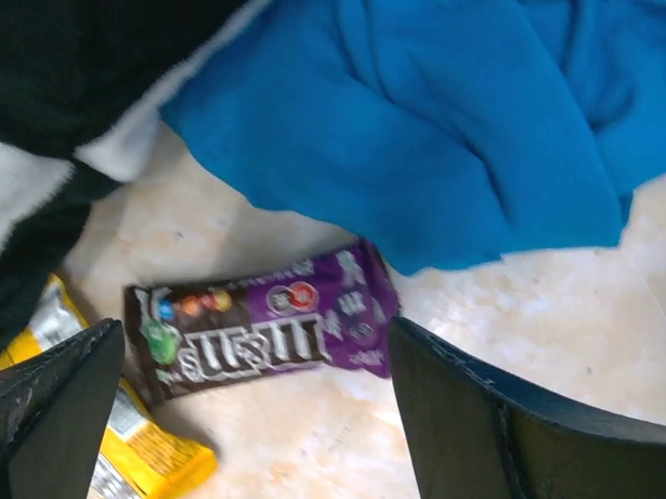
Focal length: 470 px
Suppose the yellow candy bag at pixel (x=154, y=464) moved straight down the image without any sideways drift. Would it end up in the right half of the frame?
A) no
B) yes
A
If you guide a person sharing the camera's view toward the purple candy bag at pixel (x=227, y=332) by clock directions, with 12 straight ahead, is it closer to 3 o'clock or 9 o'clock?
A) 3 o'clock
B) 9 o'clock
B
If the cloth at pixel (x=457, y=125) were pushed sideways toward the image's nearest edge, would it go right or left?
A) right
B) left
A
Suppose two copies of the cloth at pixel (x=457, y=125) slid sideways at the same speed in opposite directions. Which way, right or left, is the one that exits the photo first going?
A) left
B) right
B
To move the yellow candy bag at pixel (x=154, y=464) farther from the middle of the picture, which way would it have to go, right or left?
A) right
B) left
B
